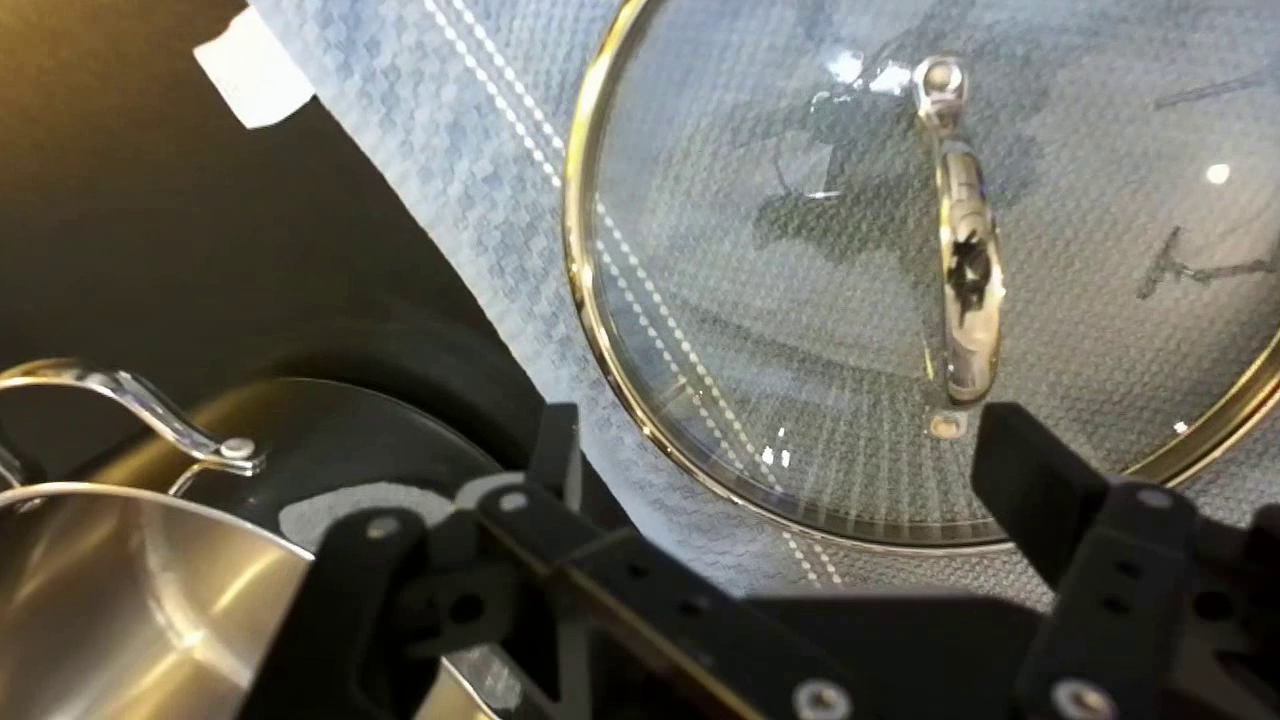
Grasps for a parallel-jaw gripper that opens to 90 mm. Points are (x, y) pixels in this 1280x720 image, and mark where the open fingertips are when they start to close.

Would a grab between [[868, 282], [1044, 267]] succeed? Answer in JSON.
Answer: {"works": true}

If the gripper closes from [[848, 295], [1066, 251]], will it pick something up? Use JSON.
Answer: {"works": true}

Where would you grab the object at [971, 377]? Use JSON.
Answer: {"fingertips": [[888, 275], [1021, 260]]}

